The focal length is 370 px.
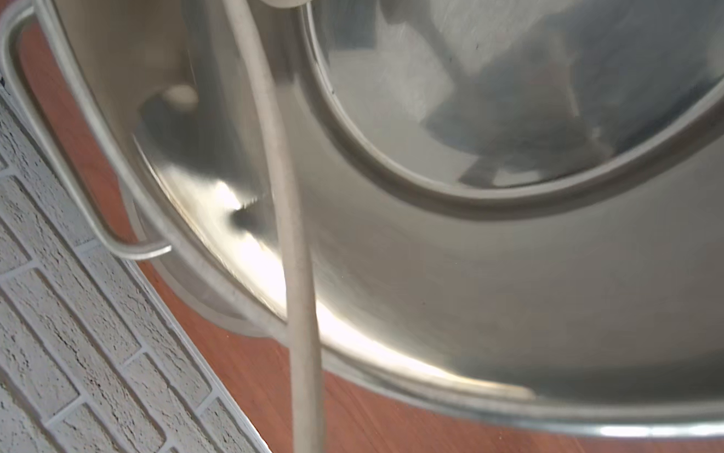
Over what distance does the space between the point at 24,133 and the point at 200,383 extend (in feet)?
1.327

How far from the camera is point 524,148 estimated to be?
23.2cm

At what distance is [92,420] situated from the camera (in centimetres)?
37.3

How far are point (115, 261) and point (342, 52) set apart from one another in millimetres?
431

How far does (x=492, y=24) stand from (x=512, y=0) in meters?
0.012

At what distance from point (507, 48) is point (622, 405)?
180mm

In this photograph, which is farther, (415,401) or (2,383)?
(2,383)

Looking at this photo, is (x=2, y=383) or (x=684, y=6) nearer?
(x=684, y=6)

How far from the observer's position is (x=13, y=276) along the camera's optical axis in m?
0.377

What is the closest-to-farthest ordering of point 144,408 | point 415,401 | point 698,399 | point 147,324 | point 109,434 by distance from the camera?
point 698,399
point 415,401
point 109,434
point 144,408
point 147,324

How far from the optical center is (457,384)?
0.114 metres

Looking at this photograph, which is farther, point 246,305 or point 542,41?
point 542,41

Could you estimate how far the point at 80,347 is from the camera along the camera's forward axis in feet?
1.304

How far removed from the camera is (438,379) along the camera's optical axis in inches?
4.59

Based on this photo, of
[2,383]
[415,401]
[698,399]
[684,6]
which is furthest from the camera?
[2,383]

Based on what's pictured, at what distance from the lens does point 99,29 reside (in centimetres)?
12.9

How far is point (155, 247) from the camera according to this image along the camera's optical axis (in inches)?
5.59

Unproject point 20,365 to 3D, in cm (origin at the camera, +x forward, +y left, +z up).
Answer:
(34.5, 37.4, -14.1)

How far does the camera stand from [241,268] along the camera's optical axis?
136 millimetres

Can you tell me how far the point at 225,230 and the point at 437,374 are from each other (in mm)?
95

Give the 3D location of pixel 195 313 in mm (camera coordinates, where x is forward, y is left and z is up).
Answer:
(418, 204, -100)

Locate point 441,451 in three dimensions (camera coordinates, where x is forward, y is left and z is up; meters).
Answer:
(0.348, -0.074, -0.203)
